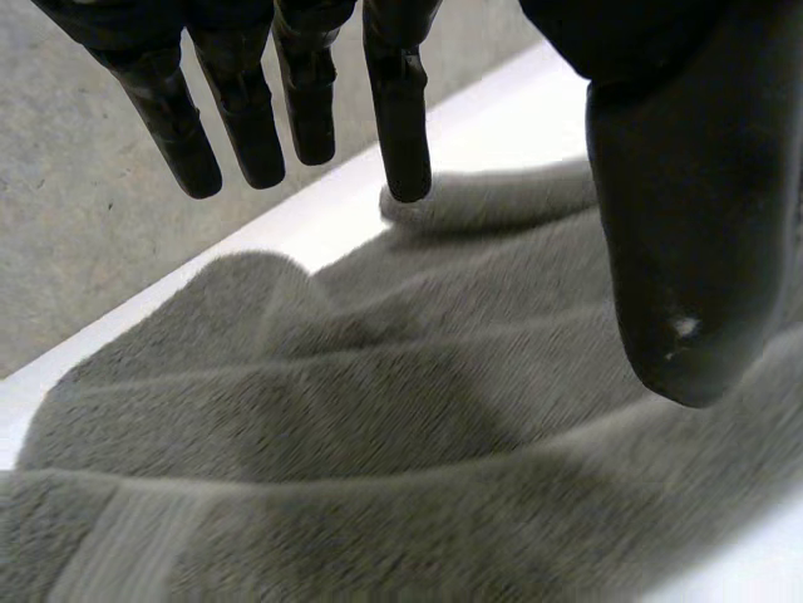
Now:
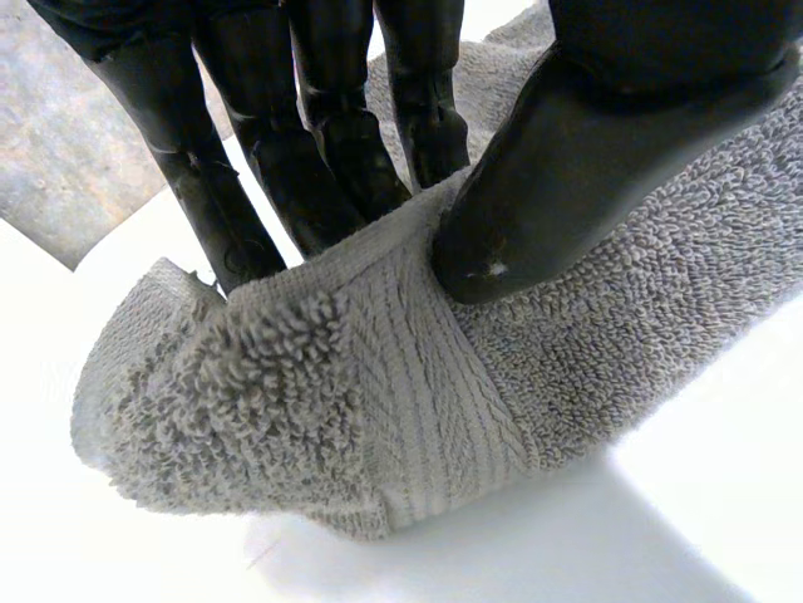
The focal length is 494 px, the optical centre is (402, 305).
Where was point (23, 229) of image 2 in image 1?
out of view
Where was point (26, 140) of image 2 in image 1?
out of view
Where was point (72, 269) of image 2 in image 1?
out of view
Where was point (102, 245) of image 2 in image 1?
out of view
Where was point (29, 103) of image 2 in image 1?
out of view
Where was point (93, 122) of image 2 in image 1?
out of view
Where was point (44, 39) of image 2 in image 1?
out of view
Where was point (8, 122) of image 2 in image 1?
out of view
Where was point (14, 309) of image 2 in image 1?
out of view
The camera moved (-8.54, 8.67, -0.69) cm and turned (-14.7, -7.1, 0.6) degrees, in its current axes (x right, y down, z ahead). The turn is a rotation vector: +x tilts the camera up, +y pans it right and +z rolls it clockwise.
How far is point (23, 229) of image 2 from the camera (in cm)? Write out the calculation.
Same point in image 1: out of view, so can't triangulate
Depth ≈ 55.7 cm
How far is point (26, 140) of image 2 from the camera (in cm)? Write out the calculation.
Same point in image 1: out of view, so can't triangulate
Depth ≈ 52.4 cm
